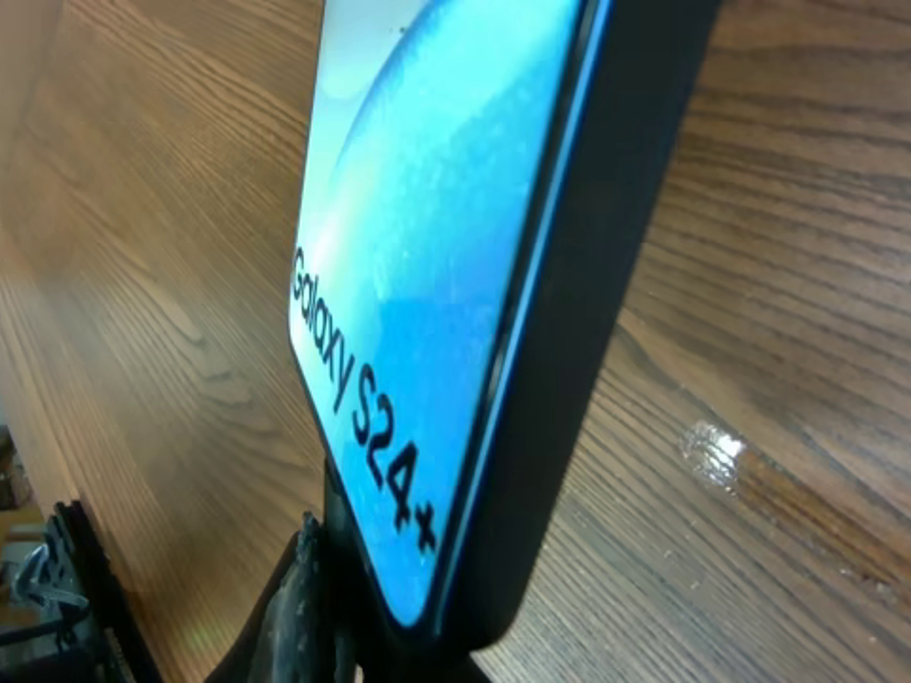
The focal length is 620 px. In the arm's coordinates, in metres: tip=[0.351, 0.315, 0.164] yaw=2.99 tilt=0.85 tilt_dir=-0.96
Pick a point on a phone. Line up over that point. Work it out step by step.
Phone: pixel (429, 285)
Spot straight below the gripper: (656, 486)
Gap right in the image ≈ 0.025 m (measured in the arm's xy plane; from this camera angle, the point appears left of the landing spot)
Gap up in the image ≈ 0.036 m
Image right, in the arm's axes = (cos(yaw), sin(yaw)) = (cos(2.99), sin(2.99)) = (-0.989, 0.151)
Image up, in the arm's axes = (-sin(yaw), cos(yaw)) = (-0.151, -0.989)
Move = gap right × image right + gap up × image up = 0.025 × (-0.989, 0.151) + 0.036 × (-0.151, -0.989) = (-0.030, -0.032) m
Goal = tip + move = (0.351, 0.315) + (-0.030, -0.032) = (0.321, 0.283) m
Length of the move = √((-0.030)² + (-0.032)²) = 0.044 m
Lined up before moving (within 0.02 m)? 0.044 ≥ 0.02, so no
